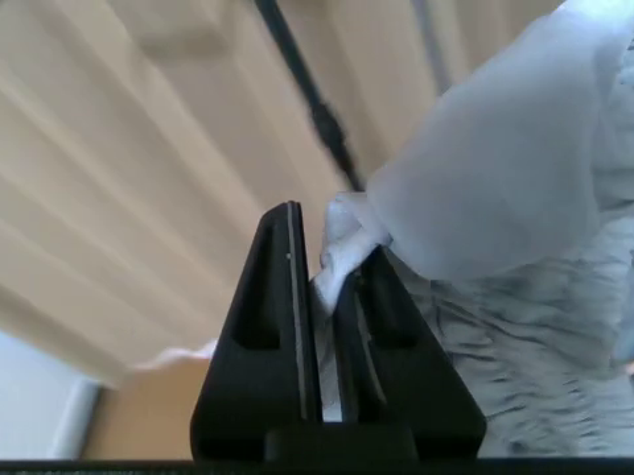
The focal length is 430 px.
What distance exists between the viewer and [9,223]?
3.199ft

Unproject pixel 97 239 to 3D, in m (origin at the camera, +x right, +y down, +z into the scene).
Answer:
(-0.541, 0.004, 1.012)

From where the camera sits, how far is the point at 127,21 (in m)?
0.628

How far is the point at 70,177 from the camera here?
34.05 inches

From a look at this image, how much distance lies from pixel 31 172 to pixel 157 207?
0.884ft

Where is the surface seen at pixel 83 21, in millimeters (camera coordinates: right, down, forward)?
(-369, -343, 645)

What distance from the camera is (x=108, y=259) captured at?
107.2 centimetres

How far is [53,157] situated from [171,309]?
0.585m

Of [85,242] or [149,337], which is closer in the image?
[85,242]

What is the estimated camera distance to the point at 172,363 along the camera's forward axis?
60.31 inches

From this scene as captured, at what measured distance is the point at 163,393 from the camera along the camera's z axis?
146.4cm

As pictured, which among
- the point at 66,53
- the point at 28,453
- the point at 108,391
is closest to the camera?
the point at 66,53

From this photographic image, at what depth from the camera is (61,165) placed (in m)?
0.841

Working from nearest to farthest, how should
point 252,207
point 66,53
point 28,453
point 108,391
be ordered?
point 66,53, point 252,207, point 28,453, point 108,391

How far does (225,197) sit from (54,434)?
1.093 metres

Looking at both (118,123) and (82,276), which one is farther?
(82,276)

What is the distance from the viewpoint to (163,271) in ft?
3.643

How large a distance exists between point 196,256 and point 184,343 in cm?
51.4

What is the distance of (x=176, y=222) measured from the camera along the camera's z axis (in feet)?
3.183

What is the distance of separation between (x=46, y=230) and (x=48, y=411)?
0.737 metres

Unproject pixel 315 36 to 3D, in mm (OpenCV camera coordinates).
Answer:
(-4, -326, 693)

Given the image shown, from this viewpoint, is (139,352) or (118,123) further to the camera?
(139,352)

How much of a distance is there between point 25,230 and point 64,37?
1.777ft
